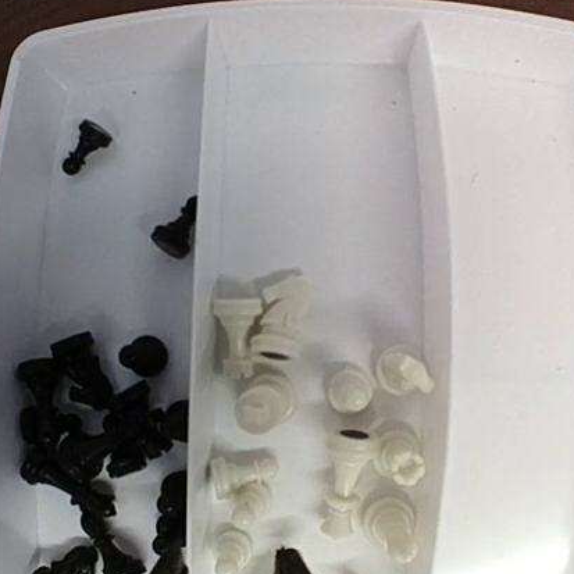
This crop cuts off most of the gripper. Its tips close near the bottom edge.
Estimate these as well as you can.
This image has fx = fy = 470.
**Question:** find the forward offset of the white chessmen at column 267, row 402 from the fingertips along the tool axis
[centimeters] Use a full sentence.
**Answer:** Along where the gripper points, the separation between its tips and the white chessmen at column 267, row 402 is 7.2cm.

**Question:** which closer to fingertip, the black pawn at column 145, row 357 or the tiny black chessmen at column 95, row 138
Use a full sentence.
**Answer:** Of the black pawn at column 145, row 357 and the tiny black chessmen at column 95, row 138, the manipulator's fingertips sit nearer to the black pawn.

**Question:** Which way and how far, horizontally and vertically, to line the fingers up with the white tray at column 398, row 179 in centimeters? Use a full sentence.
**Answer:** For a straight-on approach to the white tray, shift the end effector 6.4cm to the right and 7.0cm up.

**Question:** How far to the side of the end effector does the white chessmen at column 267, row 402 lie in centimeters? Use a full sentence.
**Answer:** Lining my fingers up with the white chessmen at column 267, row 402 takes a sideways move of 1.2cm to the right.

